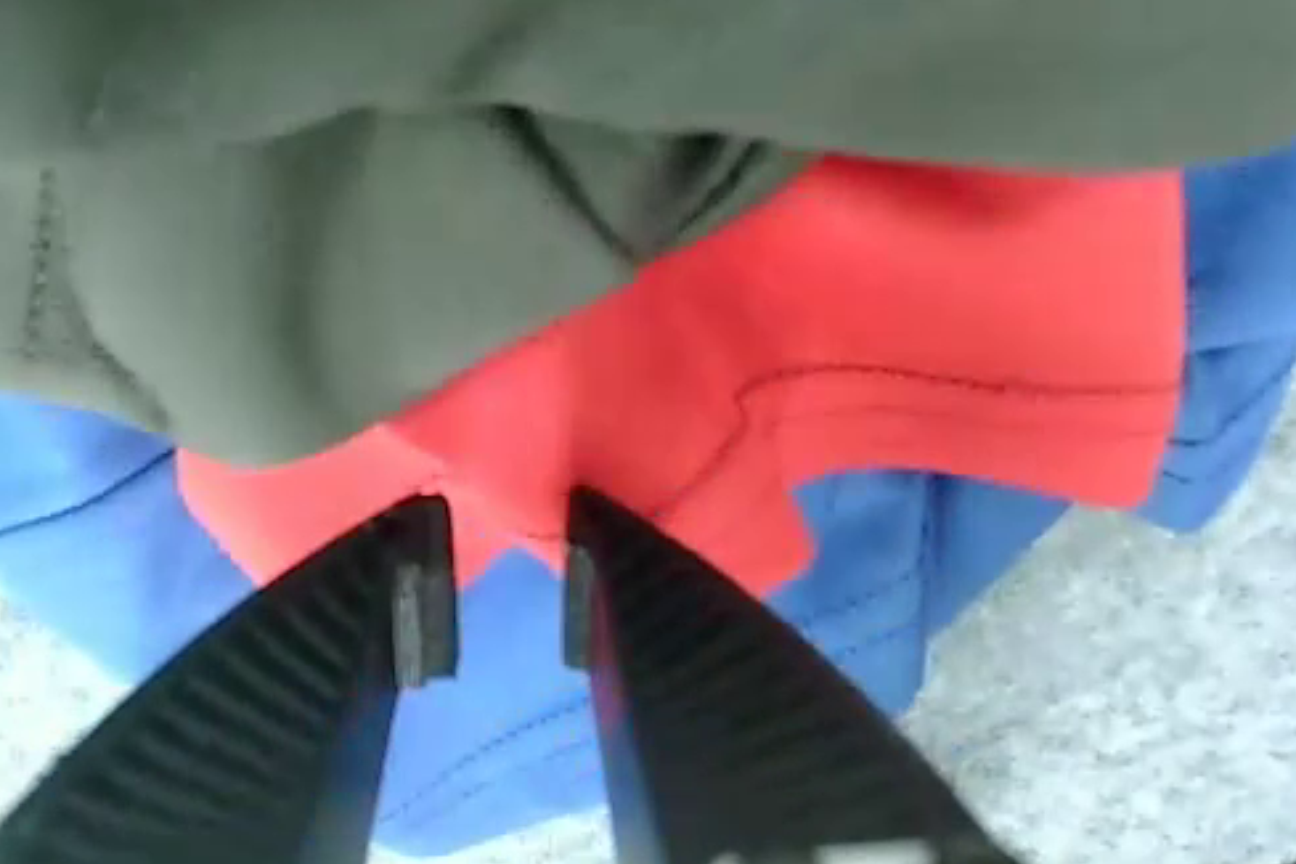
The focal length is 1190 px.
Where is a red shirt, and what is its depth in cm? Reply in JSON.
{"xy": [870, 380], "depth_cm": 14.7}
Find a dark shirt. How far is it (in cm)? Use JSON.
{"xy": [478, 9], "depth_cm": 8.6}
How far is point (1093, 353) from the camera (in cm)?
13.9
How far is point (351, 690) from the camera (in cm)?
10.0
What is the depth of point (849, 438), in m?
0.15
